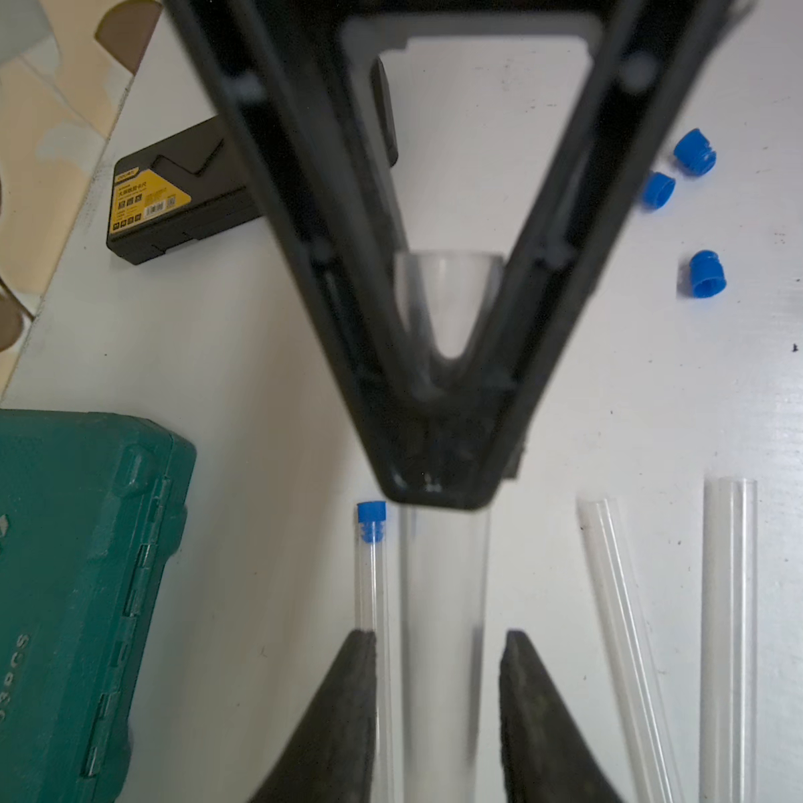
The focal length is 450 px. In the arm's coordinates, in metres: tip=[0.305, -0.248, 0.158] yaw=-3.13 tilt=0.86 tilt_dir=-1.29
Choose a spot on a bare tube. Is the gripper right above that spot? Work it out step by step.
Bare tube: pixel (727, 771)
Spot straight below the gripper: (522, 609)
Gap right in the picture: about 0.079 m
Gap up in the picture: about -0.057 m
Picture right, in the arm's axes = (cos(yaw), sin(yaw)) = (cos(-3.13), sin(-3.13)) = (-1.000, -0.012)
Picture up, in the arm's axes = (-sin(yaw), cos(yaw)) = (0.012, -1.000)
Move = gap right * picture right + gap up * picture up = 0.079 * (-1.000, -0.012) + (-0.057) * (0.012, -1.000) = (-0.080, 0.056) m
New position = tip + move = (0.305, -0.248) + (-0.080, 0.056) = (0.225, -0.192) m
Distance to move = sqrt((-0.080)^2 + 0.056^2) = 0.098 m
Lined up (within 0.02 m)? 0.098 >= 0.02, so no
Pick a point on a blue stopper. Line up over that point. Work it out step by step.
Blue stopper: pixel (695, 154)
Spot straight below the gripper: (522, 609)
Gap right in the picture: about 0.114 m
Gap up in the picture: about 0.224 m
Picture right, in the arm's axes = (cos(yaw), sin(yaw)) = (cos(-3.13), sin(-3.13)) = (-1.000, -0.012)
Picture up, in the arm's axes = (-sin(yaw), cos(yaw)) = (0.012, -1.000)
Move = gap right * picture right + gap up * picture up = 0.114 * (-1.000, -0.012) + 0.224 * (0.012, -1.000) = (-0.111, -0.225) m
New position = tip + move = (0.305, -0.248) + (-0.111, -0.225) = (0.194, -0.473) m
Distance to move = sqrt((-0.111)^2 + (-0.225)^2) = 0.251 m
Lined up before moving (within 0.02 m)? 0.251 >= 0.02, so no
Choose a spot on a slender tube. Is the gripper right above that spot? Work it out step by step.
Slender tube: pixel (633, 667)
Spot straight below the gripper: (522, 609)
Gap right in the picture: about 0.048 m
Gap up in the picture: about -0.023 m
Picture right, in the arm's axes = (cos(yaw), sin(yaw)) = (cos(-3.13), sin(-3.13)) = (-1.000, -0.012)
Picture up, in the arm's axes = (-sin(yaw), cos(yaw)) = (0.012, -1.000)
Move = gap right * picture right + gap up * picture up = 0.048 * (-1.000, -0.012) + (-0.023) * (0.012, -1.000) = (-0.048, 0.022) m
New position = tip + move = (0.305, -0.248) + (-0.048, 0.022) = (0.257, -0.226) m
Distance to move = sqrt((-0.048)^2 + 0.022^2) = 0.053 m
Lined up (within 0.02 m)? 0.053 >= 0.02, so no
